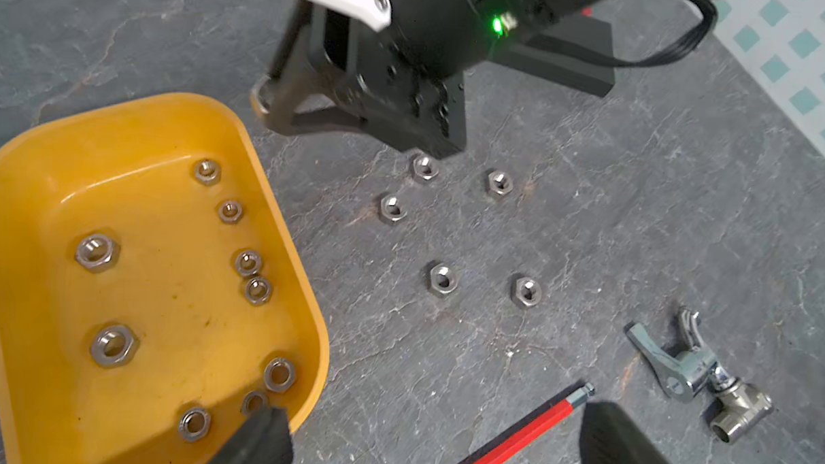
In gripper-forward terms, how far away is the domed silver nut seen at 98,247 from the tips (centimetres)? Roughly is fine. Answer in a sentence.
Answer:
For the fingertips to be even with the domed silver nut seen at 98,247, the arm must advance 22 cm.
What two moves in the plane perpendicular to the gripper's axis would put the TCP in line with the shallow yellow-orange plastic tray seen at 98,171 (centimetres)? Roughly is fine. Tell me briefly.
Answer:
Move the gripper 26 cm left and 7 cm down.
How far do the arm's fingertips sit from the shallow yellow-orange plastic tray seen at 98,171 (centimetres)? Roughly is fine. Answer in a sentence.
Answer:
The distance separating the shallow yellow-orange plastic tray seen at 98,171 from the fingertips is 37 cm.
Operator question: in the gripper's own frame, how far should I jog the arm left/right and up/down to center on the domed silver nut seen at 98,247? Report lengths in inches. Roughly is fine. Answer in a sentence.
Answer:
It's 10 in left and 4 in down in the gripper's frame.
